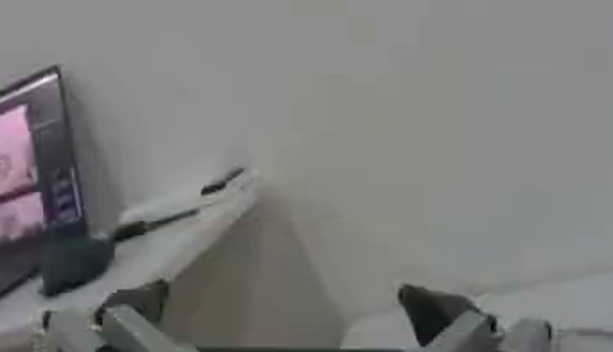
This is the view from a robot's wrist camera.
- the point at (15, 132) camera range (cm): 86.4
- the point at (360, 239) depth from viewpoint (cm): 78.4
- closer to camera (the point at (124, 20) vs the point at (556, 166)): point at (556, 166)
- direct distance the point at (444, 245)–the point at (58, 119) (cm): 56.4
